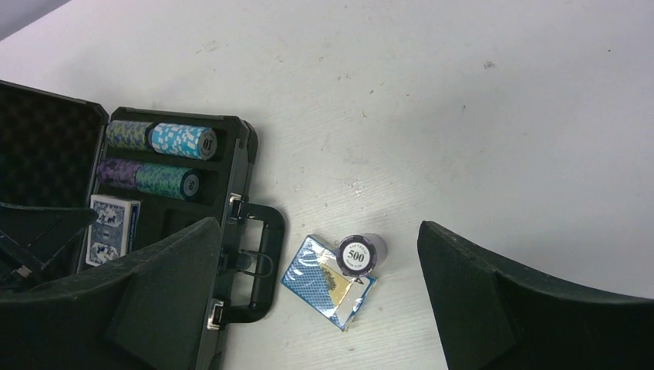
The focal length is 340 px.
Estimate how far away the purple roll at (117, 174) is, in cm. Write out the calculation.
Physical size ≈ 3.4 cm
Edge pixels: (116, 186), (120, 160)
Apparent size = √((120 − 116)² + (186 − 160)²) = 26 px
Depth = focal length × physical size / apparent size = 340 × 3.4 / 26 = 44.5 cm
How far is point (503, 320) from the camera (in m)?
0.078
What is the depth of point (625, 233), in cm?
31.3
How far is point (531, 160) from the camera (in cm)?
34.4
